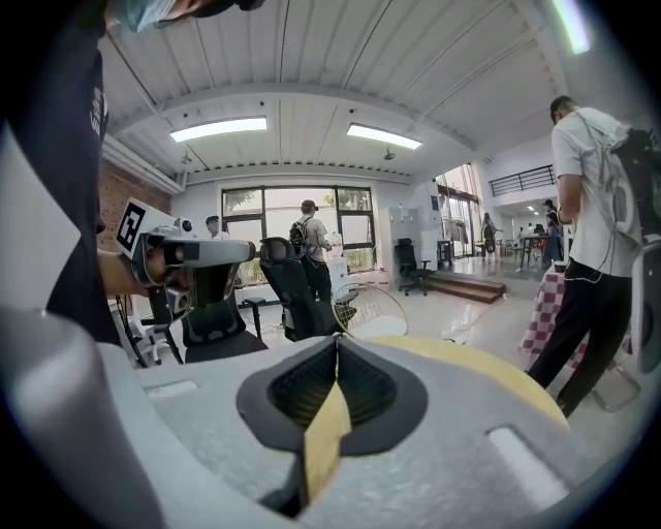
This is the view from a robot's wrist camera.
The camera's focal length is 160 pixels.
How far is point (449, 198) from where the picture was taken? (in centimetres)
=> 435.8 centimetres
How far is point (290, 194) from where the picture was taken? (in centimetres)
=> 356.1 centimetres
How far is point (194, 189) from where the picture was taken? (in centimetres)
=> 269.2 centimetres
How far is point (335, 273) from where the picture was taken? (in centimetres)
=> 318.6 centimetres
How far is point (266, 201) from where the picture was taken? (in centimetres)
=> 341.5 centimetres
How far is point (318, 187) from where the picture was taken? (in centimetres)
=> 372.1 centimetres
